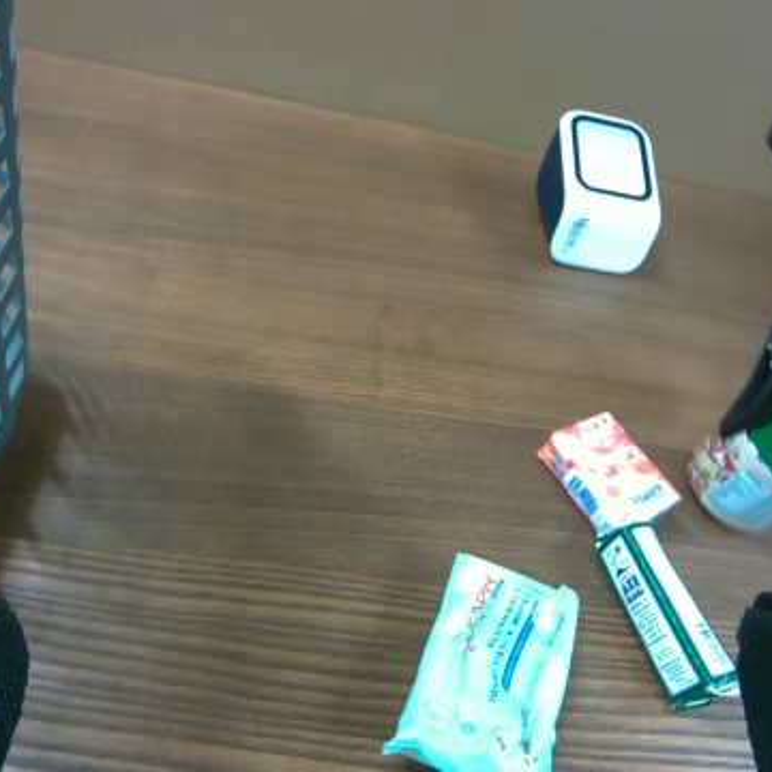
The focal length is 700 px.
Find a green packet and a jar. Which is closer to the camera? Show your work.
Green packet: pixel (691, 663), depth ≈ 35.5 cm
Jar: pixel (762, 470), depth ≈ 40.5 cm
Depths: 35.5 < 40.5
Closer: green packet
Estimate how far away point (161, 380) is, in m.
0.434
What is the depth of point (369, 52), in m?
0.662
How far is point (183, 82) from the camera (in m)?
0.674
